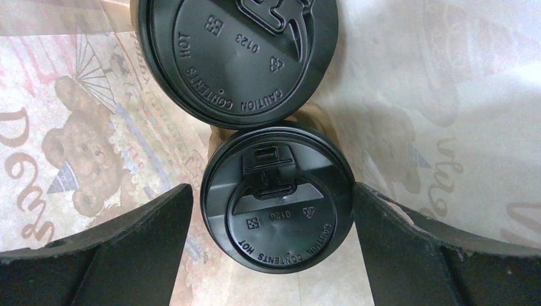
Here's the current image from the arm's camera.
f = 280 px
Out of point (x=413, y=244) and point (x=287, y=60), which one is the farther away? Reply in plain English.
Point (x=287, y=60) lies farther out.
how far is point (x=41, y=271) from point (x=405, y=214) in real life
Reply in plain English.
Just about 102 millimetres.
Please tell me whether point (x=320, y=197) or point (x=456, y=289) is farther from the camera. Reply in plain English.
Point (x=320, y=197) lies farther out.
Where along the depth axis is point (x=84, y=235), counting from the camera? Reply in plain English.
81 millimetres, roughly.
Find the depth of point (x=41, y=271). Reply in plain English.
Approximately 52 millimetres.
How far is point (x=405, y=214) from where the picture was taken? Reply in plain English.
About 98 millimetres.
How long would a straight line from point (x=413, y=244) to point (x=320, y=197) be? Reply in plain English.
Close to 61 millimetres.
